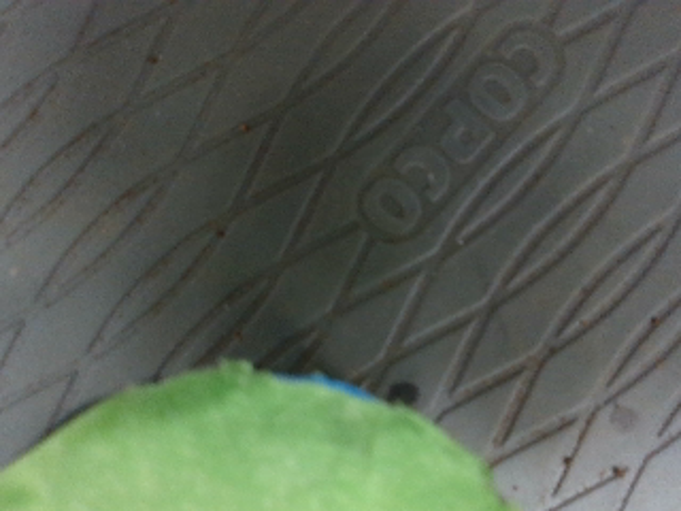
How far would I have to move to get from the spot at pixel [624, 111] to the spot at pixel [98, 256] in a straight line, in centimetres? 7.5 centimeters
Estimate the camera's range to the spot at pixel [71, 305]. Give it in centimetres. 8.9 centimeters
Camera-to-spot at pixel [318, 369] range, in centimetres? 9.1 centimeters
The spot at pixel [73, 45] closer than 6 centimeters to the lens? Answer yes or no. no
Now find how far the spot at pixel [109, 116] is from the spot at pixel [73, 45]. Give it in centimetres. 1.1 centimeters
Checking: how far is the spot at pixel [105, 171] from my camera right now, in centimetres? 9.0 centimeters
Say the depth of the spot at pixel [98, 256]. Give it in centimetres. 9.0 centimeters
